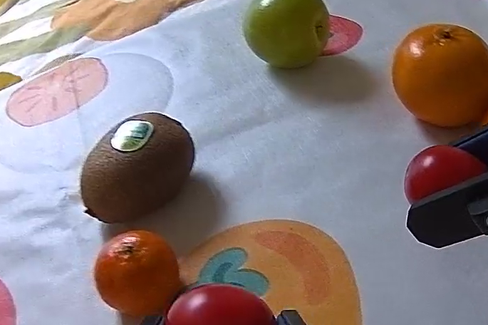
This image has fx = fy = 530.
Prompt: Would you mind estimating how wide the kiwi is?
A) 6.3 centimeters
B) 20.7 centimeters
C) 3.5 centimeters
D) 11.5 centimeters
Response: A)

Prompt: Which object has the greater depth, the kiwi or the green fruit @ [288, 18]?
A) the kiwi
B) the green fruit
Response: B)

